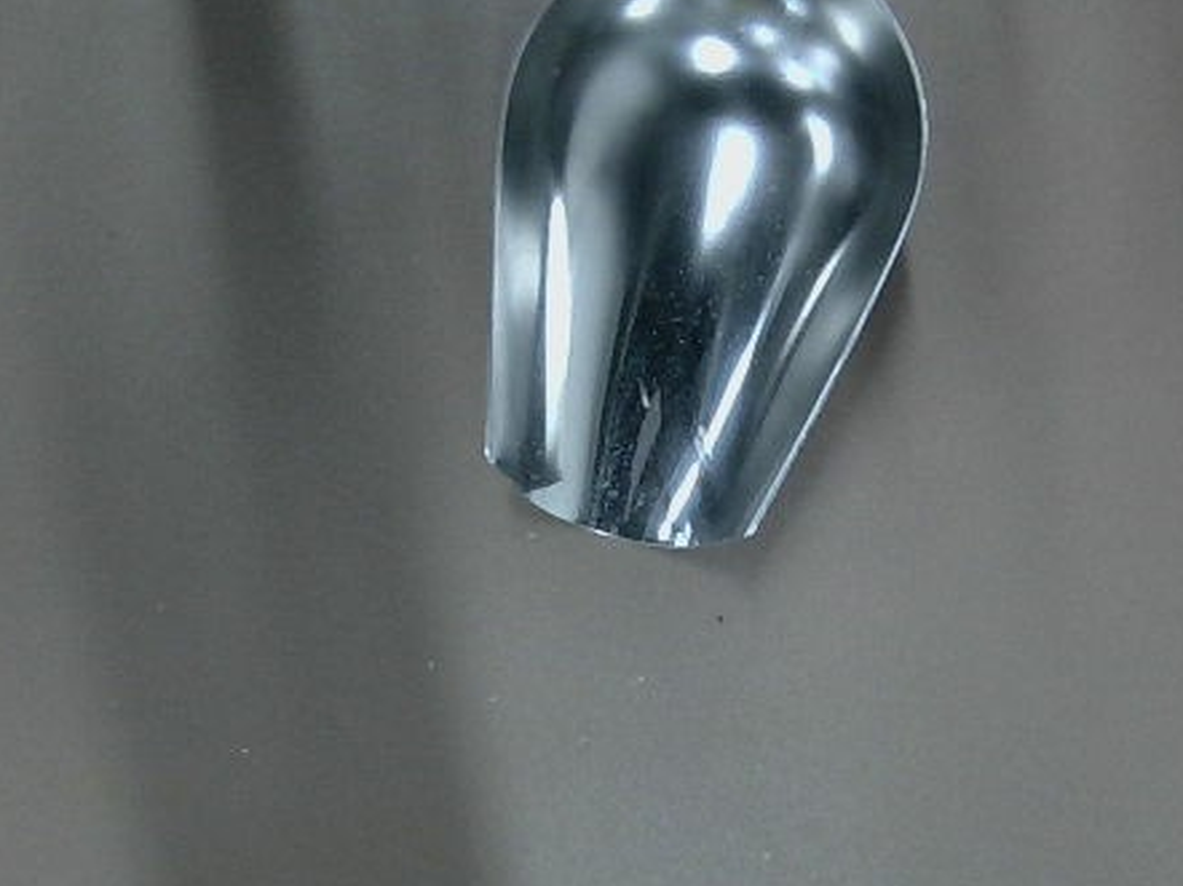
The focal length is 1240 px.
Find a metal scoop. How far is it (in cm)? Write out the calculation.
Pixel: (702, 260)
Opposite edges: (496, 206), (908, 224)
Apparent span = √((908 − 496)² + (224 − 206)²) = 412 px
Real span ≈ 9.7 cm
Distance from the camera = focal length × real span / apparent span = 1240 × 9.7 / 412 = 29.2 cm
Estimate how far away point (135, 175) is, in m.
0.315
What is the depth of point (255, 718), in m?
0.326
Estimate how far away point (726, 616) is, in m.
0.329
